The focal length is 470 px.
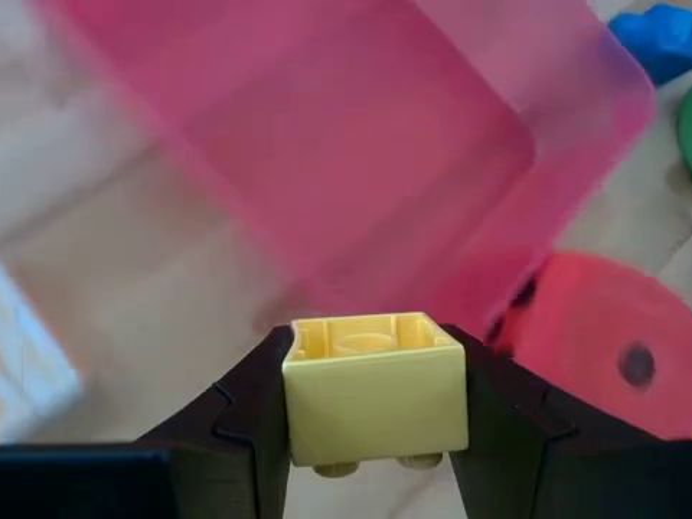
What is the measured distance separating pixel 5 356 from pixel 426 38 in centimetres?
26.1

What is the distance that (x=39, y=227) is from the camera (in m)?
0.20

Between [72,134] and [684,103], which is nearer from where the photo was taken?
[72,134]

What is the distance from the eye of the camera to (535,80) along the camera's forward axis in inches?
9.95

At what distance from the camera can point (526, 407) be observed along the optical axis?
6.8 cm

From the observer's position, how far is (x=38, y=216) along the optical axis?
0.654 feet

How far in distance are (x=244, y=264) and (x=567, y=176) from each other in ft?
0.57

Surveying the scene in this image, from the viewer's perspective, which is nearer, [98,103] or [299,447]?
[299,447]

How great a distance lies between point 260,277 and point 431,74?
15.2cm

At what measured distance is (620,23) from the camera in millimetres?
286

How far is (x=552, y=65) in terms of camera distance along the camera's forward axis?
0.24 meters

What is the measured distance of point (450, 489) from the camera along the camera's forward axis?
239mm

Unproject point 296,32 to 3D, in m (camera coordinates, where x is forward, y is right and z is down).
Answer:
(0.247, -0.027, -0.121)

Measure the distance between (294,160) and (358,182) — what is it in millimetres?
35

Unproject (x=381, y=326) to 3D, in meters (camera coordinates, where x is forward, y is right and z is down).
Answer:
(0.107, 0.008, 0.015)

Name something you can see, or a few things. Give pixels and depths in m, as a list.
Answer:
- yellow brick (375, 382): 0.081 m

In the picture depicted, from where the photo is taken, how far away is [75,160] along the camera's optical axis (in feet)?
0.68

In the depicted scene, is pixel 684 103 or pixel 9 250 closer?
pixel 9 250
